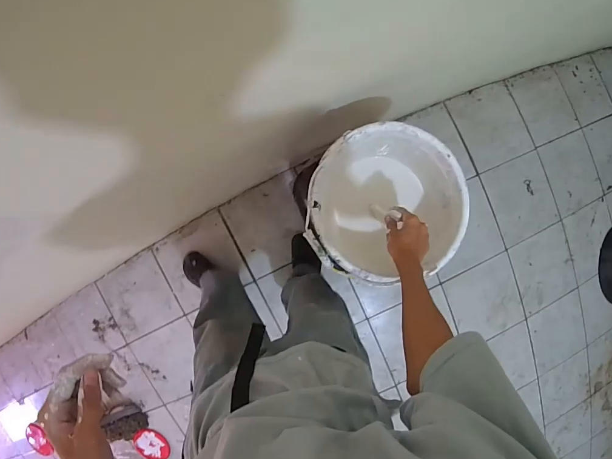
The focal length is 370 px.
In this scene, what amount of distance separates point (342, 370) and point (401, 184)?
1.553 feet

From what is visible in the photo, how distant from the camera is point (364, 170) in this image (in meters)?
0.774

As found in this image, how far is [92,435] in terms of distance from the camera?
0.708ft

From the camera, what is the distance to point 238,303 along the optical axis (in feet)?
3.214

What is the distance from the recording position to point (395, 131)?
2.146 ft

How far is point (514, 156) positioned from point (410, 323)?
112.3 cm

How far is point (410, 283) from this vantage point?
0.547 meters

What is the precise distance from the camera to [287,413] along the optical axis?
1.176 ft

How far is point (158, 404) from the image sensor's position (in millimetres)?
1388

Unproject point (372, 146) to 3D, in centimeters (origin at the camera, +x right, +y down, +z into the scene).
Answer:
(12.4, -15.6, 67.6)

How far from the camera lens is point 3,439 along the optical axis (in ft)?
4.813

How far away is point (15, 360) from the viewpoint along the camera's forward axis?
1.383 metres

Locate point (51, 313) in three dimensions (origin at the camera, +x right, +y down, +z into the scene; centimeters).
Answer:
(-116.8, 34.4, 139.1)

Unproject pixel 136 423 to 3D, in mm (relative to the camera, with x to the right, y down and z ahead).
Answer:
(-760, 855, 1377)
